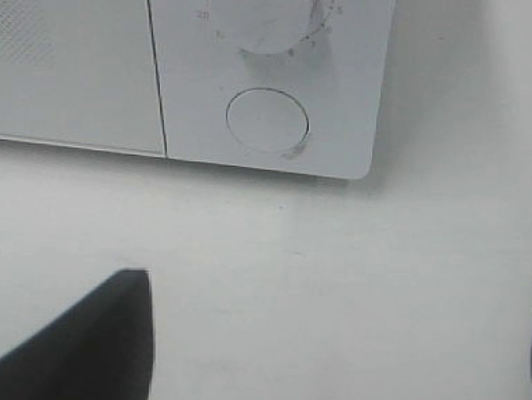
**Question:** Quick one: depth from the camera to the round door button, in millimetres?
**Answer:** 298 mm.

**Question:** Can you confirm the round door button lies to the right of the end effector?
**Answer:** No.

